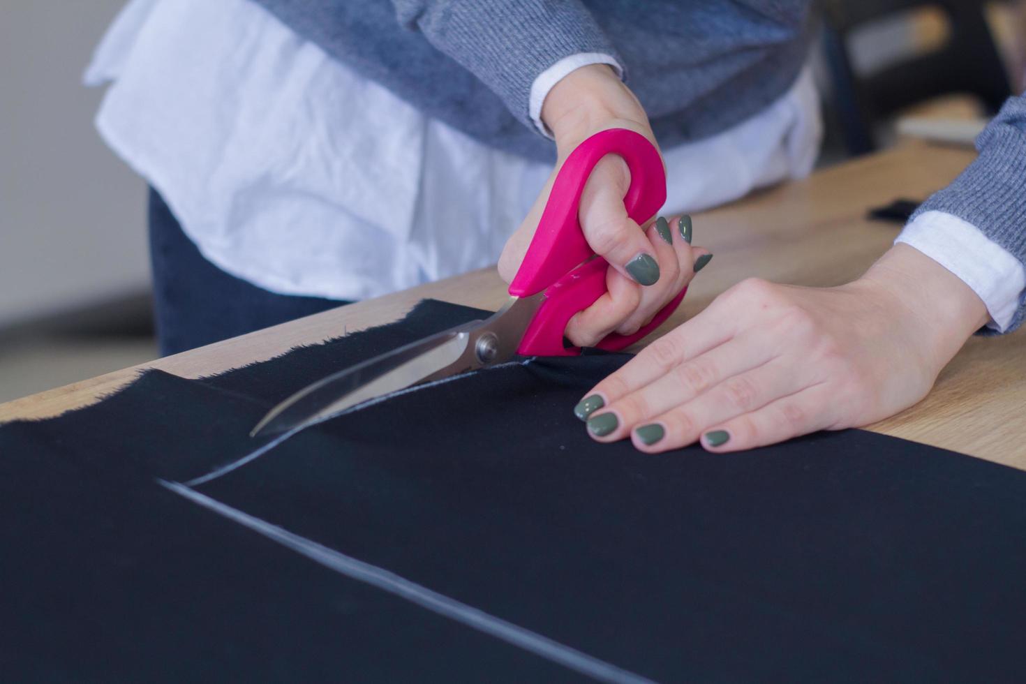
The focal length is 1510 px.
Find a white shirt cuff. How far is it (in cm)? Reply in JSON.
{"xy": [557, 77], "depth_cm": 77.0}
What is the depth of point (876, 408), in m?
0.668
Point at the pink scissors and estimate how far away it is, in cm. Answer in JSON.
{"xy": [528, 303], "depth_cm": 69.4}
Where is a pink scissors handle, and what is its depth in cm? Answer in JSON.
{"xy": [574, 247], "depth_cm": 70.2}
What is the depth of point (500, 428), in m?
0.648
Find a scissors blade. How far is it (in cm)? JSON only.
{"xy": [405, 368], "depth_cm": 63.4}
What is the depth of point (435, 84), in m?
0.878
